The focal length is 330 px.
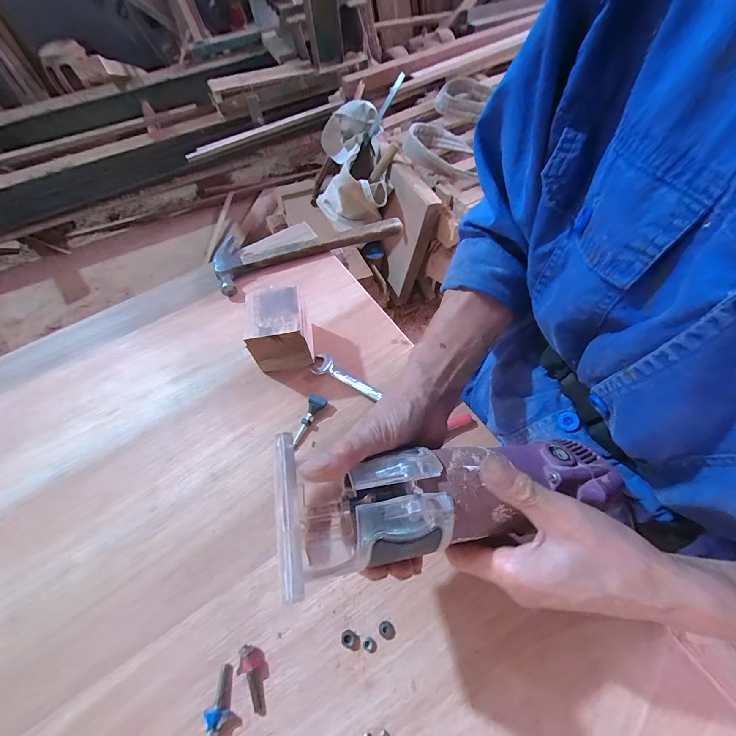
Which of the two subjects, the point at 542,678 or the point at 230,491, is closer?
the point at 542,678

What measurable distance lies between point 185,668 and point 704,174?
0.523 metres

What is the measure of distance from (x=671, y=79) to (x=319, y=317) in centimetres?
41.9

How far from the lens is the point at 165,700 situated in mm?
303

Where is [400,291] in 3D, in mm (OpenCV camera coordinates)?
(149, -351, 1517)

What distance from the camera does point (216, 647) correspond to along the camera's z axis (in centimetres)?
32.0

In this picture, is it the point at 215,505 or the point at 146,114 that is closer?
the point at 215,505

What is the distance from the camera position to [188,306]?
0.534 metres

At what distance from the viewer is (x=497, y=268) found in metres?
0.310

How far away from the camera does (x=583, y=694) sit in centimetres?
29.5

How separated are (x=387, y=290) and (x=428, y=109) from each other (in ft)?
3.074

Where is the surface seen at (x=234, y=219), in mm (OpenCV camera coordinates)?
(-968, -1078, 2389)

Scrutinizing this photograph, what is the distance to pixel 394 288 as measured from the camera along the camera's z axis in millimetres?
1518

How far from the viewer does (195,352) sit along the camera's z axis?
48.8cm

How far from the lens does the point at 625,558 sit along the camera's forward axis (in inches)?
7.47

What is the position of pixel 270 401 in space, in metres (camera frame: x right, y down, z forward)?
(-0.132, 0.045, 0.445)

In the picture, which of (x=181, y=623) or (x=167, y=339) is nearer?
(x=181, y=623)

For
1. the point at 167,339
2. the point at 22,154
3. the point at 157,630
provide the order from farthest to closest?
the point at 22,154, the point at 167,339, the point at 157,630

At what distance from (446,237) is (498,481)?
1214mm

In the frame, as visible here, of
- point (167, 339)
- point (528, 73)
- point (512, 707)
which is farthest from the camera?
point (167, 339)

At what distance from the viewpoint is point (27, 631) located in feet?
1.093

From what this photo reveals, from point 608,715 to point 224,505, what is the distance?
0.412m

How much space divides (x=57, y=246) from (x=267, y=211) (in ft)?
3.907
